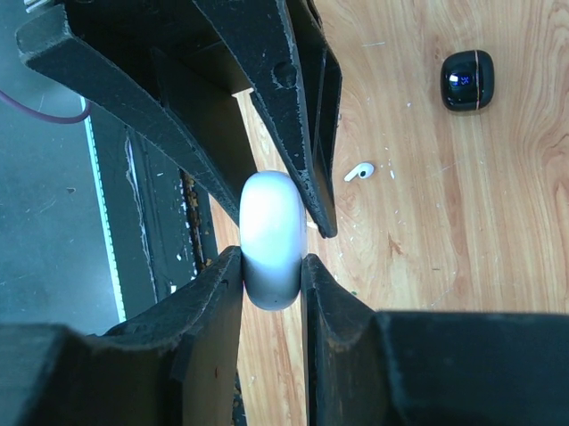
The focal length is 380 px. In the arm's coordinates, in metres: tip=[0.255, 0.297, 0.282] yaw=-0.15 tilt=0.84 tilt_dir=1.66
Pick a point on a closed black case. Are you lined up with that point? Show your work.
Closed black case: pixel (466, 80)
Spot straight below the gripper: (272, 257)
Offset right in the image ~ 0.108 m
Offset up in the image ~ 0.121 m
Image right, in the arm's axes = (cos(yaw), sin(yaw)) = (cos(-0.15), sin(-0.15)) = (0.989, -0.149)
Image up, in the arm's axes = (-sin(yaw), cos(yaw)) = (0.149, 0.989)
Move = offset right * image right + offset up * image up = 0.108 * (0.989, -0.149) + 0.121 * (0.149, 0.989) = (0.125, 0.104) m
Goal = tip + move = (0.255, 0.297) + (0.125, 0.104) = (0.380, 0.401) m
Length of the move = sqrt(0.125**2 + 0.104**2) = 0.163 m
Lined up (within 0.02 m)? 0.163 >= 0.02, so no
